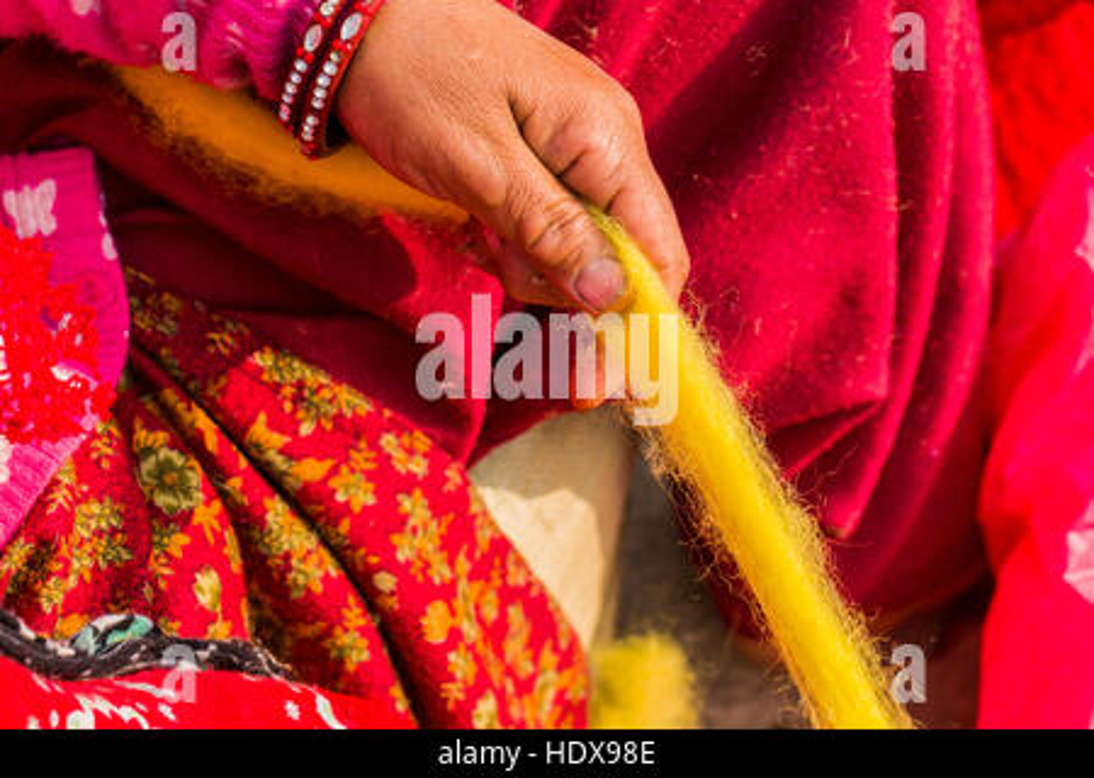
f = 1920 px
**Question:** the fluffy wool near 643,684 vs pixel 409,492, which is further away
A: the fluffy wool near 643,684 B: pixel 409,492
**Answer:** A

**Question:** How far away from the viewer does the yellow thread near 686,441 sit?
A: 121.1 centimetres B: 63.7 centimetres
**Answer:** B

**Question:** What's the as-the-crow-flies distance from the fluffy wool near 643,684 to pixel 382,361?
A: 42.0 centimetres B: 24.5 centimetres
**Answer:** B

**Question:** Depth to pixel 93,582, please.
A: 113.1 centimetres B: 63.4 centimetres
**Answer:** B

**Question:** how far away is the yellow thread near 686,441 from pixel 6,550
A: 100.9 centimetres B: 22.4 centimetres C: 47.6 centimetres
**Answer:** B

